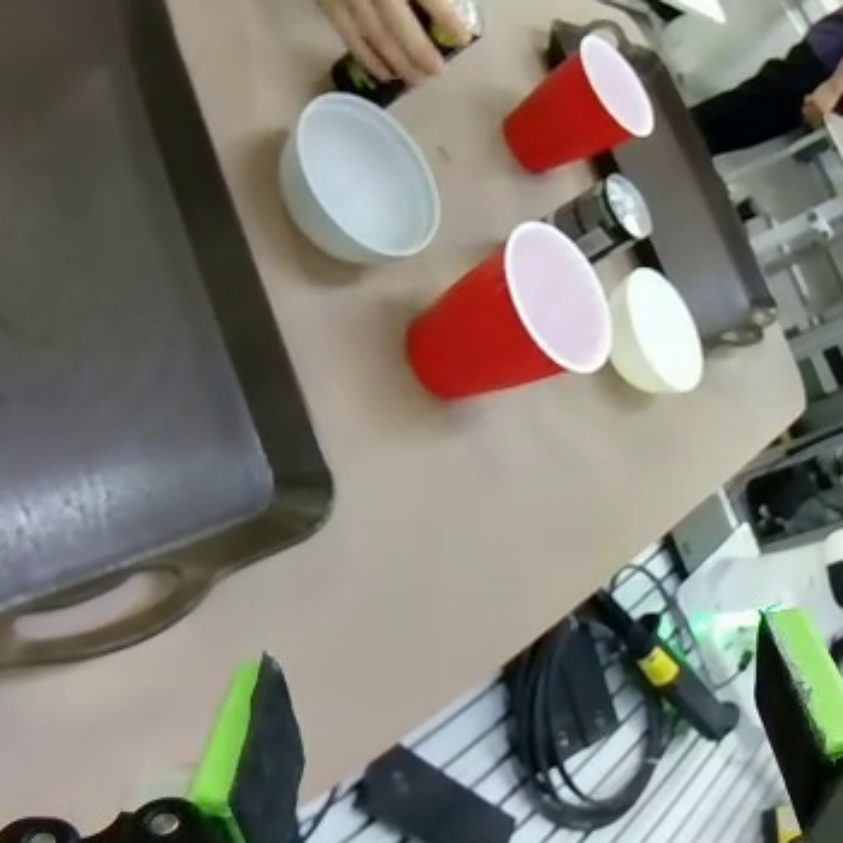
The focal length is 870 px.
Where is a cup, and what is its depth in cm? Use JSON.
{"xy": [526, 319], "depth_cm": 49.8}
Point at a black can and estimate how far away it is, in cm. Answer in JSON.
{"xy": [608, 220], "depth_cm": 61.2}
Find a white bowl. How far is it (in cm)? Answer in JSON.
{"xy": [355, 179], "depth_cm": 57.0}
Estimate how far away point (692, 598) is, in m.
0.974
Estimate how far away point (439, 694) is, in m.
0.468
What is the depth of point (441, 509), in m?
0.531
